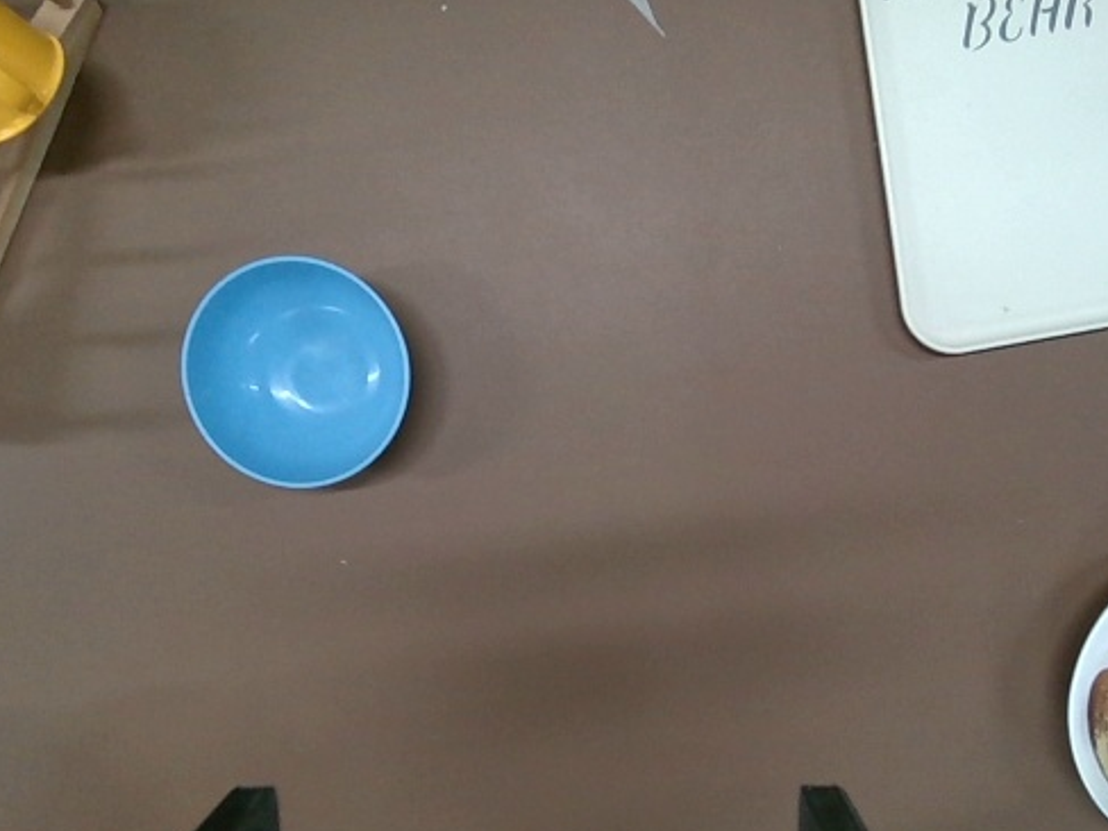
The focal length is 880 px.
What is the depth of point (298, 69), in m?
0.541
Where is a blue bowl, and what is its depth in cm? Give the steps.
Location: (296, 355)
Edges: (296, 257), (296, 487)
Size in pixels = 487 - 257 = 230 px
Actual size ≈ 13.6 cm
Distance from the camera = focal length · actual size / size in pixels = 880 · 13.6 / 230 = 52.0 cm
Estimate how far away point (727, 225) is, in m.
0.544
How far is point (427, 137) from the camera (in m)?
0.543
